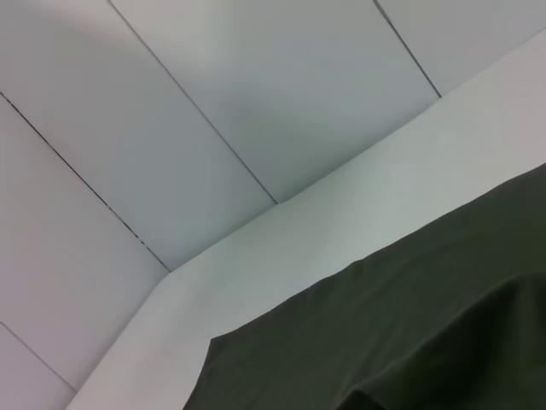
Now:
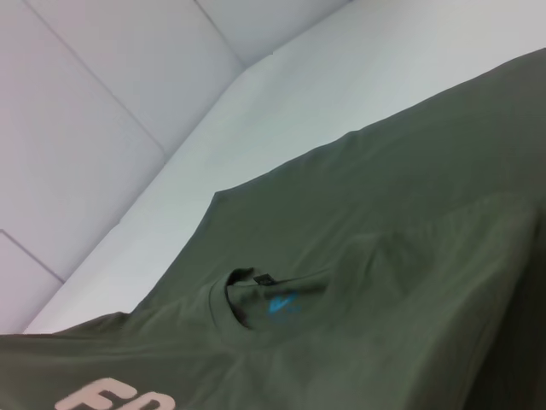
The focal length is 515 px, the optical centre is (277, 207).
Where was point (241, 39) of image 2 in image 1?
[162, 244]
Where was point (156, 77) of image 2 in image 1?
[60, 297]
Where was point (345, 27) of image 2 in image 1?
[273, 237]
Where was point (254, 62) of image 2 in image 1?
[178, 266]
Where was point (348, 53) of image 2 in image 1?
[278, 273]
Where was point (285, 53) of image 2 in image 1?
[210, 259]
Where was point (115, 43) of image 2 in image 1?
[11, 264]
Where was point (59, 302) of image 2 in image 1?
out of view
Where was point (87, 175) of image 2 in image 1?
out of view
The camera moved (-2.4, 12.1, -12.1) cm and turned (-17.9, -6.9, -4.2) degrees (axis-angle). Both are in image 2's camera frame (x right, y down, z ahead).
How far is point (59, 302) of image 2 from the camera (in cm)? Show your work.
Match in image 1: out of view, so can't triangulate
Depth by eye ≈ 89.3 cm
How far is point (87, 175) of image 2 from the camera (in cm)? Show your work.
Match in image 1: out of view, so can't triangulate
Depth by eye ≈ 107.6 cm
